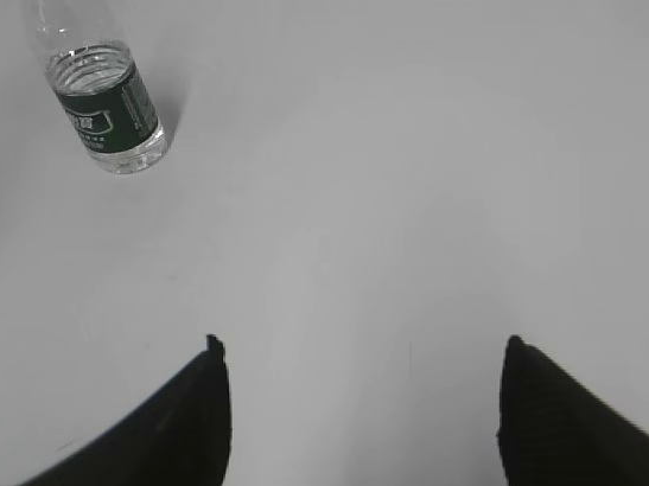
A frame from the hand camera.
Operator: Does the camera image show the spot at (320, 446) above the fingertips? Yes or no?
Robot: no
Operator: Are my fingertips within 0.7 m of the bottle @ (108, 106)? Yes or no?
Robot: yes
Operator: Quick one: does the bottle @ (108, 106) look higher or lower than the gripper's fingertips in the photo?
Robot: higher
